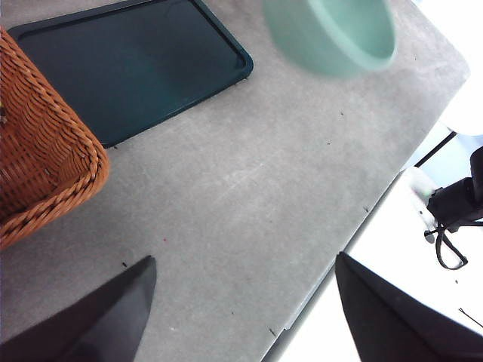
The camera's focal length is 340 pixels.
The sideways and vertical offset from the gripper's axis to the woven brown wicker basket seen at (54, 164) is 17.0 cm to the left and 2.1 cm down.
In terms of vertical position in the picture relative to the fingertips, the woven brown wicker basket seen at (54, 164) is further up.
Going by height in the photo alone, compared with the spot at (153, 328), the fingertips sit higher.
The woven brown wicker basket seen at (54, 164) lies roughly 25.1 cm from the fingertips.
